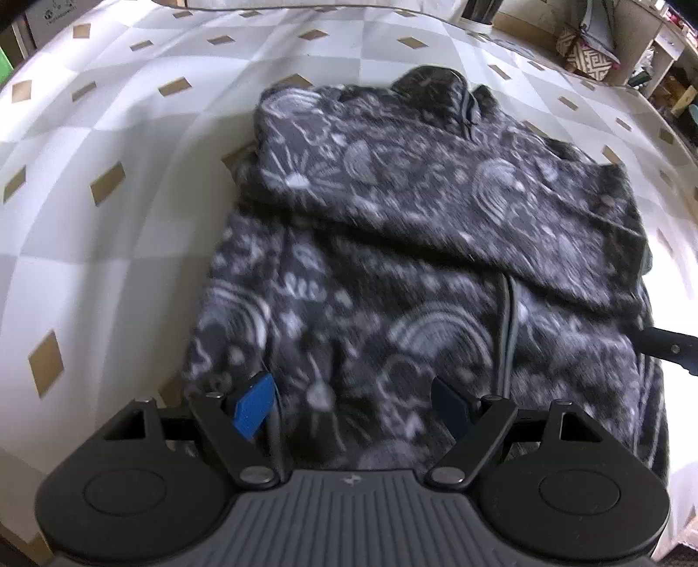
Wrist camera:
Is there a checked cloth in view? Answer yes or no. Yes.
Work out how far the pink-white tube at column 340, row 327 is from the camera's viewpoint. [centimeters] Not in view.
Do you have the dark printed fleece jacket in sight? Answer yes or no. Yes.
